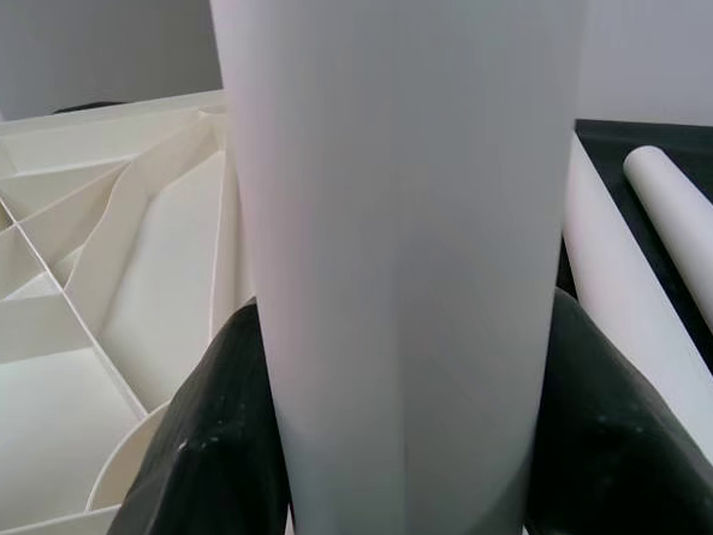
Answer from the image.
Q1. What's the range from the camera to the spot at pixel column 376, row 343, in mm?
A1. roughly 54 mm

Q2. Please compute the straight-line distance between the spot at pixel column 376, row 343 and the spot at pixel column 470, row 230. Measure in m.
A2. roughly 0.016 m

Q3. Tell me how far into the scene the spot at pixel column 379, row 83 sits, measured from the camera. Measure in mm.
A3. roughly 53 mm

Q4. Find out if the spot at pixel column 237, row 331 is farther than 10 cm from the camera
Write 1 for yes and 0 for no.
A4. 0

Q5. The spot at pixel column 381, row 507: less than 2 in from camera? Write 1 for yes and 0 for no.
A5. 0

